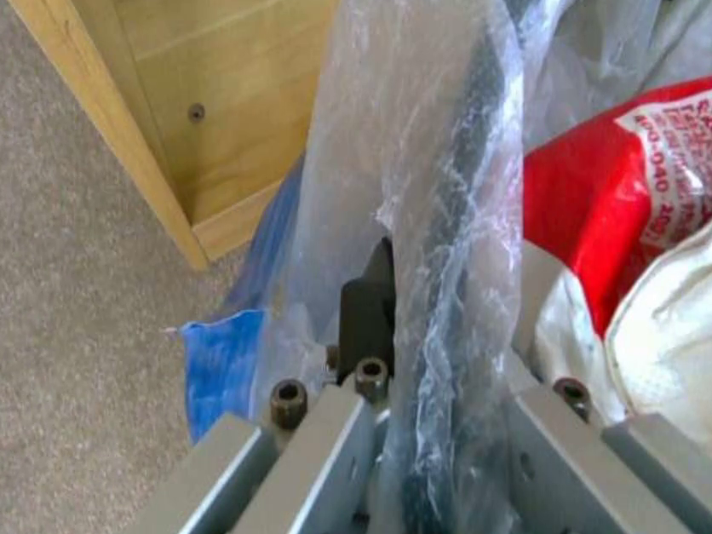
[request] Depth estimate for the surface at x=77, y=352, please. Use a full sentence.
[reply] The surface at x=77, y=352 sits 0.374 meters from the camera.
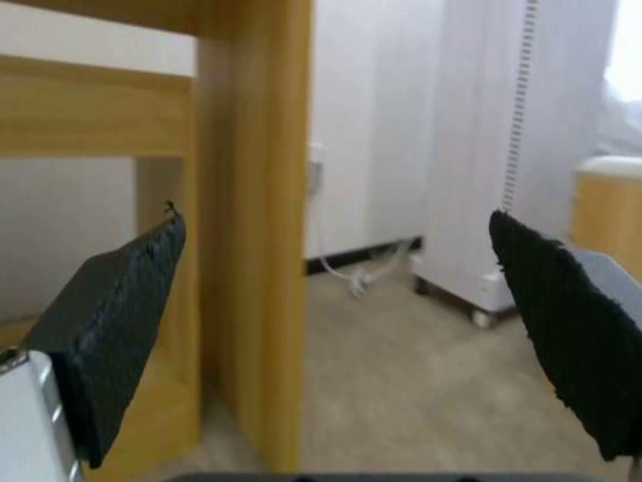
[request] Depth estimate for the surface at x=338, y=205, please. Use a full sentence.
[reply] The surface at x=338, y=205 sits 1.467 meters from the camera.
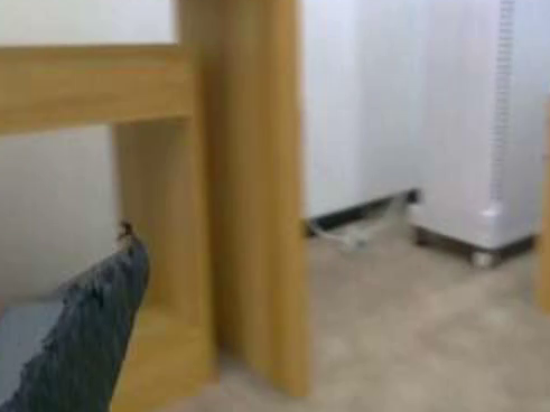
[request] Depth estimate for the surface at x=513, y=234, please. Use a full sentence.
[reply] The surface at x=513, y=234 sits 1.500 meters from the camera.
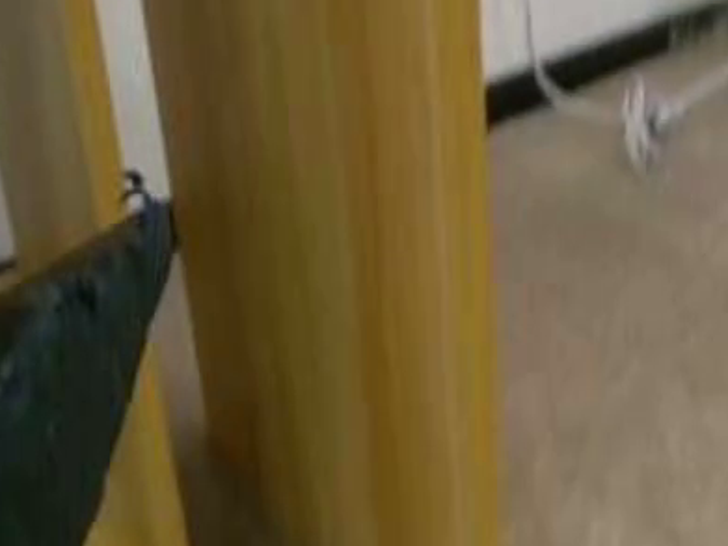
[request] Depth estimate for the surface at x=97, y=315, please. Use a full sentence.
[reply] The surface at x=97, y=315 sits 0.101 meters from the camera.
